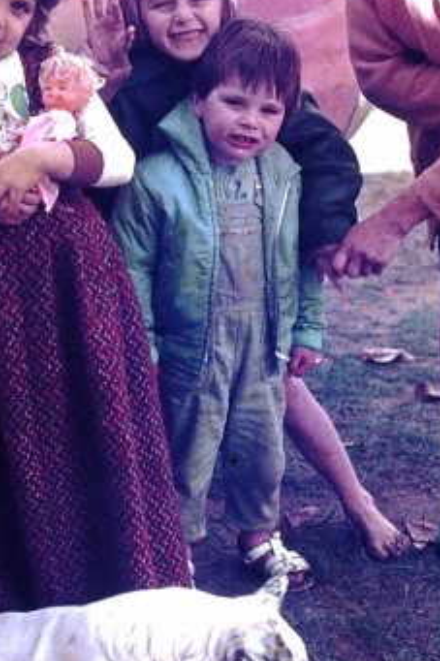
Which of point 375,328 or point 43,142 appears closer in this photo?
point 43,142

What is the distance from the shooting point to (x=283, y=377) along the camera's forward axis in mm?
4305

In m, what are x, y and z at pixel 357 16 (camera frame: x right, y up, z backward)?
(0.36, 0.83, -4.32)

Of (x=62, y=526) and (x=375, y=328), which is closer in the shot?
(x=62, y=526)

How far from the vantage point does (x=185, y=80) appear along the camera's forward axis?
4163 millimetres

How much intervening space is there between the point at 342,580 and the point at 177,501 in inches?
22.0

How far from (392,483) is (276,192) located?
1218 millimetres

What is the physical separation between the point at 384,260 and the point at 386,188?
141 inches

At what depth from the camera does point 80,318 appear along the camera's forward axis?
376cm

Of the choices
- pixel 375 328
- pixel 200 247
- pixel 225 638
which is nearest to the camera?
pixel 225 638

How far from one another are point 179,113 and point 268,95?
0.81 ft

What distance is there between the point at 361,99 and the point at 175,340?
1833mm

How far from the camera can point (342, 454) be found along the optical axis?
4578 mm

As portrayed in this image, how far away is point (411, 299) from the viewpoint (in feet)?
21.2

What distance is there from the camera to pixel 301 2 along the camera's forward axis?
5.20m

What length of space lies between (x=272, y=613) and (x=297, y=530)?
1.22 m

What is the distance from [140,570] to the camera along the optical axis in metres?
3.87

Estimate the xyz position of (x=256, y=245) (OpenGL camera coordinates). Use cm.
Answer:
(9, 22, -411)

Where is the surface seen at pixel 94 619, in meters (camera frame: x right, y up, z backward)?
(-0.28, -0.64, -3.53)

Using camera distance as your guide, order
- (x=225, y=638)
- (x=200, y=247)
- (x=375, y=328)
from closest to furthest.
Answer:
(x=225, y=638) → (x=200, y=247) → (x=375, y=328)

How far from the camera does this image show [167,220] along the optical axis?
4018 mm

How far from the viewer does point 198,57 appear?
409 centimetres

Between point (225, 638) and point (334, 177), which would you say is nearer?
point (225, 638)
